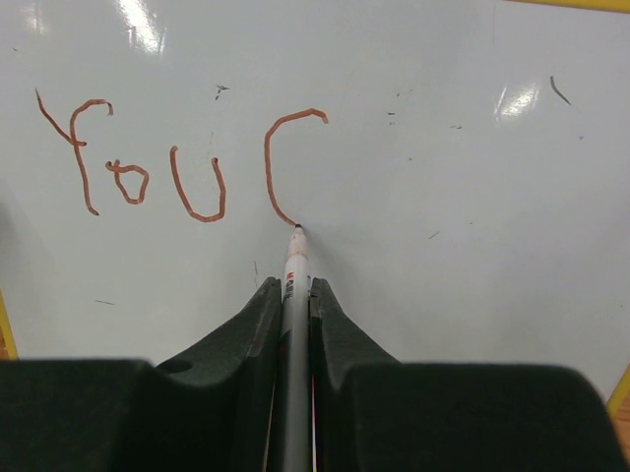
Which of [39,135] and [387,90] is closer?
[387,90]

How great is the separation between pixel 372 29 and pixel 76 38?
0.124m

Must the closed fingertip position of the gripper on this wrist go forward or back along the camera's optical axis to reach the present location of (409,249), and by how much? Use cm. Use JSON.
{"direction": "forward", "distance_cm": 4.3}

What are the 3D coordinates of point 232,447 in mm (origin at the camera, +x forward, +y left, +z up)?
(62, 12, -31)

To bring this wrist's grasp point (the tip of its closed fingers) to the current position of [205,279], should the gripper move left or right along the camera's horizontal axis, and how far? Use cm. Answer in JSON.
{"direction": "left", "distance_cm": 5.0}

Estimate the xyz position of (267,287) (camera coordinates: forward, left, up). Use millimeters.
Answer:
(133, 15, -16)

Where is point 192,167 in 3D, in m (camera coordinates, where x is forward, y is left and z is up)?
(0.193, 0.056, 0.031)

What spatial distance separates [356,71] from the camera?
0.543ft

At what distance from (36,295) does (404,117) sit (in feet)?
0.731

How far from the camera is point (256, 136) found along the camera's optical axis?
0.182 m

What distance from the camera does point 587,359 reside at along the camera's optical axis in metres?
0.202

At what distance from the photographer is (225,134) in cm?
18.4

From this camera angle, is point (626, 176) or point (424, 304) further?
point (424, 304)

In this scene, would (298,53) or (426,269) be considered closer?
(298,53)

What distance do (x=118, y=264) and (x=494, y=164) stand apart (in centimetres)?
18.9

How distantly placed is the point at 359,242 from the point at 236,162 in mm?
66

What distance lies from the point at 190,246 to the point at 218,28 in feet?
0.330

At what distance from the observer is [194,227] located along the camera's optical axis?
205mm

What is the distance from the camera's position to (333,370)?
72 millimetres

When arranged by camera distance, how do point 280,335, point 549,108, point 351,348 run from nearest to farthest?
point 351,348 < point 280,335 < point 549,108

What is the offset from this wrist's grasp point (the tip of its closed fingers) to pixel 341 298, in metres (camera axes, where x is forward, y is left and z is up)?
(0.059, -0.018, -0.012)

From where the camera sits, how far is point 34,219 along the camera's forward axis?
0.218m

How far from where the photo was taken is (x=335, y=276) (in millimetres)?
204

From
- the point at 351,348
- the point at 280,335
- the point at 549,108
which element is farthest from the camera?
the point at 549,108

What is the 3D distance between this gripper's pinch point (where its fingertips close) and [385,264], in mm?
62

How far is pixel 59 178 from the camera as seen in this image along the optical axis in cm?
20.6

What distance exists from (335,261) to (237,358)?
0.123 meters
